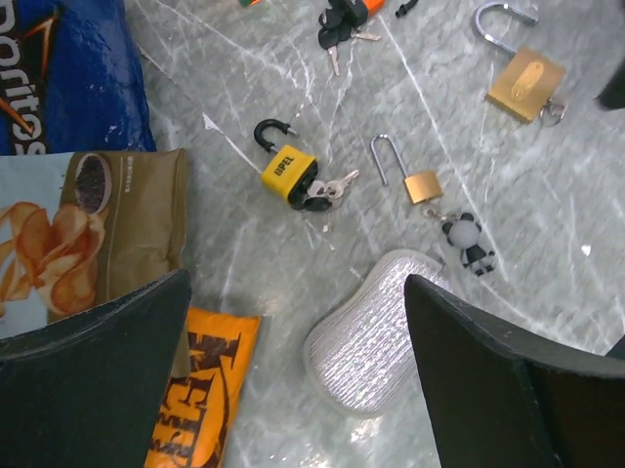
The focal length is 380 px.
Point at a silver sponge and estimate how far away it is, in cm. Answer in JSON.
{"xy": [358, 358], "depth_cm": 32.8}
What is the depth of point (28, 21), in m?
0.32
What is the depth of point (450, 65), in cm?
39.5
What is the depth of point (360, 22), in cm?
39.8
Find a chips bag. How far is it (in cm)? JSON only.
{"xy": [200, 402], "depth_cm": 28.7}
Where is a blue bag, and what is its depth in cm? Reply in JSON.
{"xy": [72, 97], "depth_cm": 33.2}
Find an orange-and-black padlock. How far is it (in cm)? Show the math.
Pixel: (291, 171)
Endpoints: (261, 177), (314, 158)
Span in pixels = √((314 − 261)² + (177 − 158)²) = 56 px
True span ≈ 5.2 cm
Distance = focal length × true span / span in pixels = 380 × 5.2 / 56 = 35.3 cm
